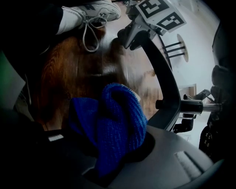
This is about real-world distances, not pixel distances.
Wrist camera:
- How far does the spot at (80, 84) sit from the spot at (156, 110)? Roughly is fine.
- 533 mm
- Could you work out the distance between the spot at (126, 42) and the spot at (104, 61)? Roughly is fine.
- 95 mm
- Which is closest to the camera between the spot at (160, 97) and the spot at (126, 42)?
- the spot at (126, 42)
- The spot at (156, 110) is how far from the camera? Roughly is fine.
- 403 mm
- How far would I have to move to get from the spot at (140, 57) to the spot at (160, 97) in a straight line? Roughly is fine.
- 425 mm
- quick check: the spot at (104, 61) or the spot at (140, 57) closer to cam?
- the spot at (104, 61)
- Depth of the spot at (80, 84) from the viewer? Roughly is fine.
- 122 mm
